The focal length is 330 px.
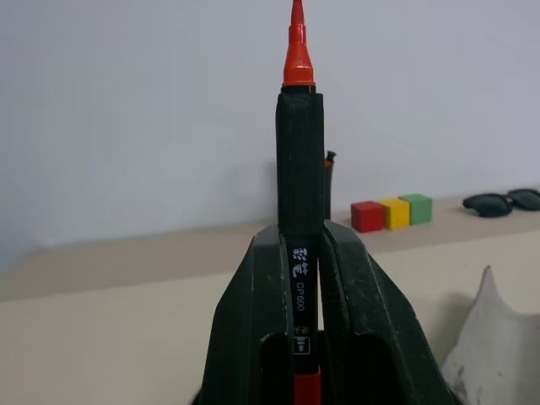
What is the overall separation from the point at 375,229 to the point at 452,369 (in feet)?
1.09

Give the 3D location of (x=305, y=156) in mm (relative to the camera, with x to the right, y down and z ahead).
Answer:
(11, -15, 100)

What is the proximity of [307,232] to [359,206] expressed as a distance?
1.583 ft

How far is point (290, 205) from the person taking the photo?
3.92 inches

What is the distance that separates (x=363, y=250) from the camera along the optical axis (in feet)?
0.27

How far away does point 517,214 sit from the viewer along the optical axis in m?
0.57

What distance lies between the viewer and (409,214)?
1.836 ft

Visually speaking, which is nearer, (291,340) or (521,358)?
(291,340)

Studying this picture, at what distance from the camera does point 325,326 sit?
0.231 ft

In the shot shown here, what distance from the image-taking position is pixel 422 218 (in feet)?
1.85

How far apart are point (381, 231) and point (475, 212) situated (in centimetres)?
19.2

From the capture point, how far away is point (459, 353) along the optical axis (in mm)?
243

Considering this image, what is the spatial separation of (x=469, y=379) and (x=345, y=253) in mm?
235

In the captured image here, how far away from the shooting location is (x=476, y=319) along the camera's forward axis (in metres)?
0.28

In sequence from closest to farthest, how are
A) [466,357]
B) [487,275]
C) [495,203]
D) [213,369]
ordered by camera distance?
[213,369] < [466,357] < [487,275] < [495,203]

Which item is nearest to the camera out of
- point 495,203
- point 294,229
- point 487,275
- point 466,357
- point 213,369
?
point 213,369

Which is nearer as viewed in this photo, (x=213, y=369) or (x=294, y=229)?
(x=213, y=369)

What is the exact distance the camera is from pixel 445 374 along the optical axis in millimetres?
223

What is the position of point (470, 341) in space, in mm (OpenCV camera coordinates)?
(158, 108, 263)

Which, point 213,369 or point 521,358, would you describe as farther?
point 521,358

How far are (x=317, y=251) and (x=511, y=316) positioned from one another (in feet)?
1.03

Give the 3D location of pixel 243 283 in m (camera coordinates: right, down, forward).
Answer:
(-0.006, 0.017, 0.071)

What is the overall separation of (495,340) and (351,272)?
29.1cm
